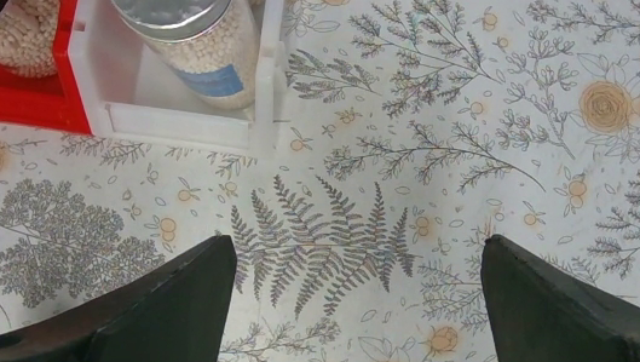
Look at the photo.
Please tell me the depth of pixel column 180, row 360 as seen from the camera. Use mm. 109 millimeters.
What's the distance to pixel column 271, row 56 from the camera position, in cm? 31.2 centimeters.
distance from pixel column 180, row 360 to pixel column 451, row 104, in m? 0.315 meters.
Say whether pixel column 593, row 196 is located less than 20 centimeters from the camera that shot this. No.
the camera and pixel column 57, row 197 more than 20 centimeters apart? Yes.
